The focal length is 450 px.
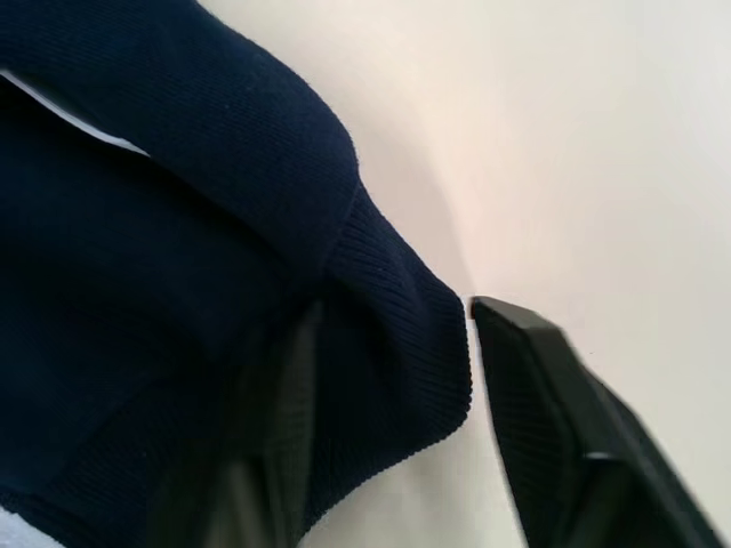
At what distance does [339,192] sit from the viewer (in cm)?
8.0

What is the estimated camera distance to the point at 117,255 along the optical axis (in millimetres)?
80

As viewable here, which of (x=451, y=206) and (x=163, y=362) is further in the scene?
(x=451, y=206)

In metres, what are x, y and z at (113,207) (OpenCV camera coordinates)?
(-0.045, -0.012, 0.082)

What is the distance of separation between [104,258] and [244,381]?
38mm

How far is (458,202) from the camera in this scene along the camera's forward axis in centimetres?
12.1

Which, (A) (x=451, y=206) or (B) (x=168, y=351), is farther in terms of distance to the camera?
(A) (x=451, y=206)

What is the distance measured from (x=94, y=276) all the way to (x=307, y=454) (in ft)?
0.160

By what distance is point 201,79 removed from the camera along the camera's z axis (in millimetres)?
75

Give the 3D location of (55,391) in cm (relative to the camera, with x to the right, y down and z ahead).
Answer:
(-5.2, 2.0, 7.6)

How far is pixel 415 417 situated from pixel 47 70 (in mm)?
86

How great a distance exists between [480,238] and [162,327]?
8.0cm

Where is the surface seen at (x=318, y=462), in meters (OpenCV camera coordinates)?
(-0.008, 0.035, 0.082)

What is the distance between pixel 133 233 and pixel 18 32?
0.140ft

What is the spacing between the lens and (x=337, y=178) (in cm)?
8.0

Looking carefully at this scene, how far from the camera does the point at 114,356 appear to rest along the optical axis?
7.9 cm

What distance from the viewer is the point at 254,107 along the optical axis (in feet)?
0.248

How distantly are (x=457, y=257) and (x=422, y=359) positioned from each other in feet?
0.135

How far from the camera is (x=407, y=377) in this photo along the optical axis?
0.275 feet

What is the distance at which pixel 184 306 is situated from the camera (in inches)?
3.19
